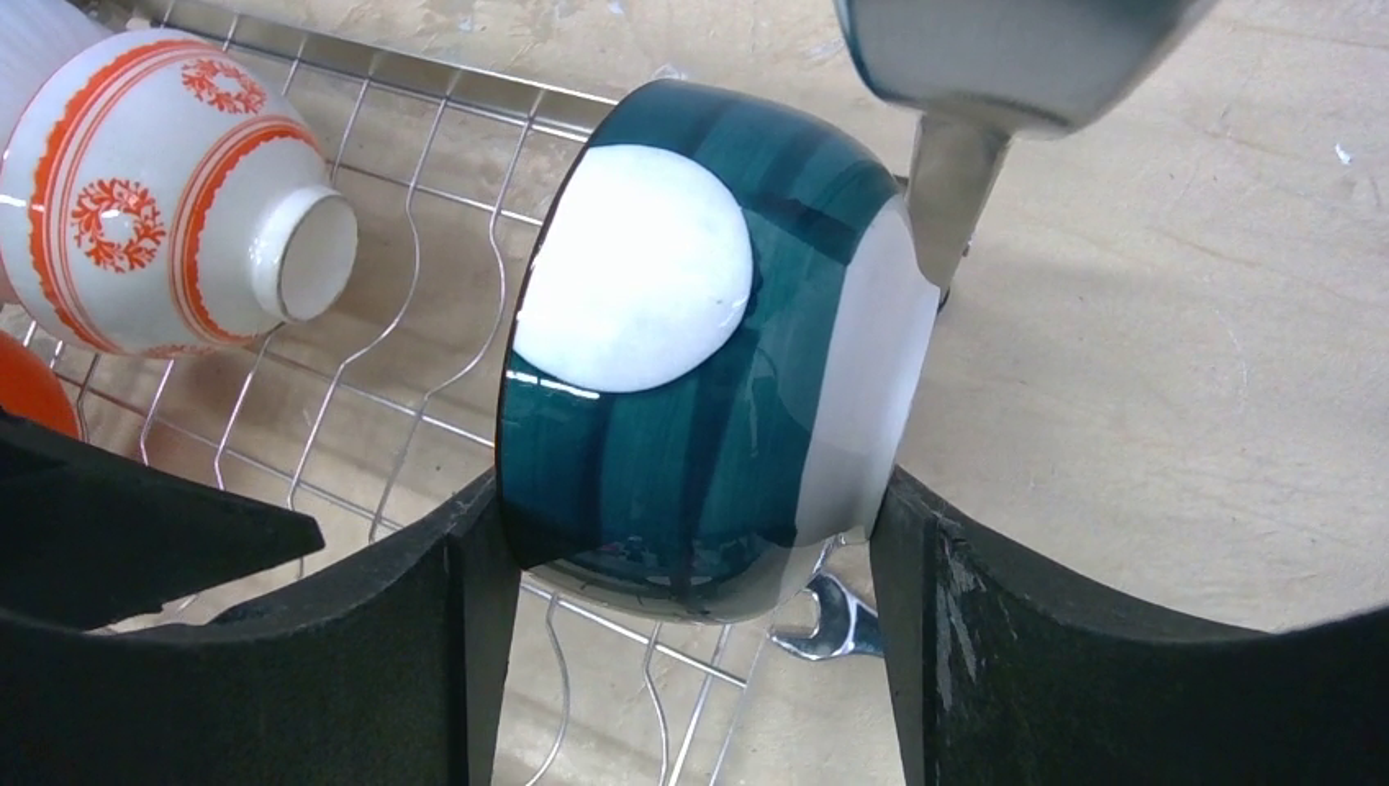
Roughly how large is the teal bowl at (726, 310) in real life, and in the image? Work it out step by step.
Physical size ≈ 9.1 cm
Edges: (637, 612), (787, 108)
Size in pixels = √((787 - 637)² + (612 - 108)²) = 526 px
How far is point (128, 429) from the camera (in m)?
0.34
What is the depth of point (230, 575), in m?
0.20
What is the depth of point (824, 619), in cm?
26.6
